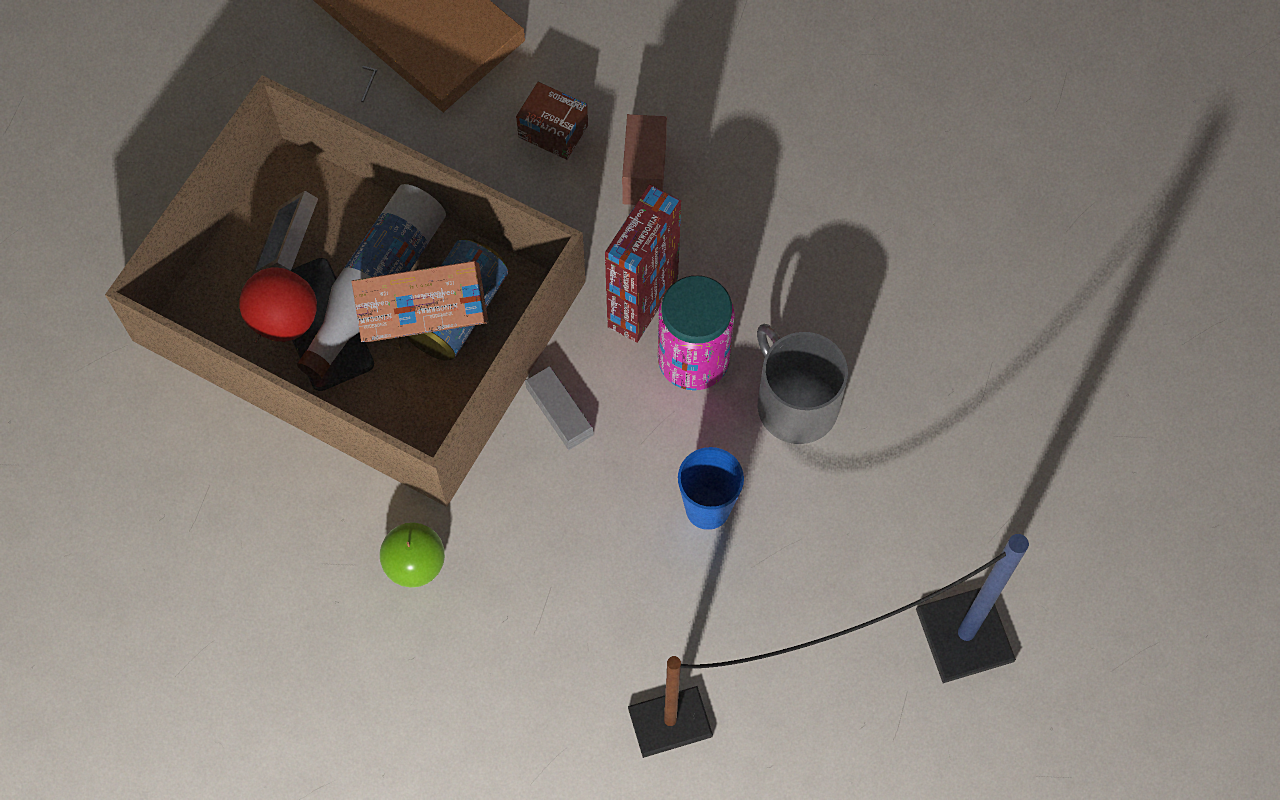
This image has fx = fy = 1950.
From the lens, the jar at x=695, y=332 is about 7 ft away.
From the lens, the block at x=559, y=407 is about 7 ft away.
The box at x=643, y=155 appears at a camera distance of 7 ft.
Measured from the camera, the point at x=639, y=255 is 6 ft away.
As far as I can tell, the point at x=497, y=591 is 7 ft from the camera.
The distance of the box at x=643, y=155 from the bottle at x=374, y=259 is about 1 ft.
